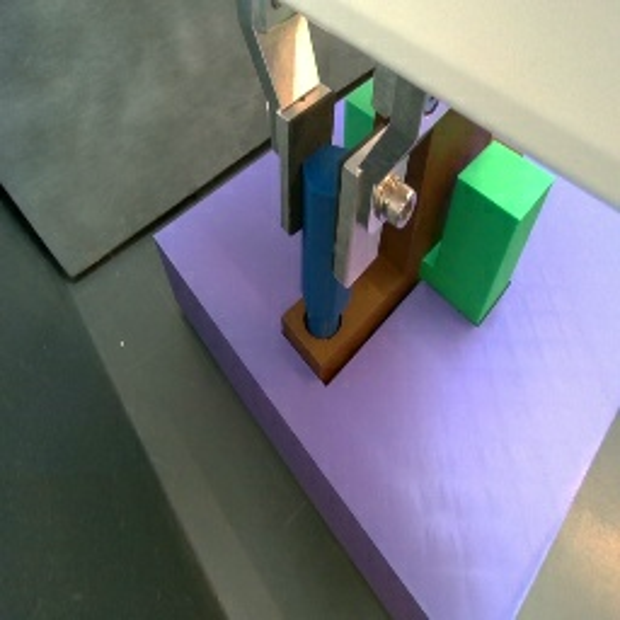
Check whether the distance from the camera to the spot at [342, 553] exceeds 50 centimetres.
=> Nope.
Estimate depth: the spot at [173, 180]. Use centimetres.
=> The spot at [173, 180] sits about 32.4 centimetres away.
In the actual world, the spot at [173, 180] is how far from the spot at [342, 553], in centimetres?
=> They're about 25.6 centimetres apart.
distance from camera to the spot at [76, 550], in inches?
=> Looks like 5.2 inches.
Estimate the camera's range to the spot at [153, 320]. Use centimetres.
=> Somewhere near 27.5 centimetres.
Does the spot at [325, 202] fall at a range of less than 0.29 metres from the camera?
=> Yep.
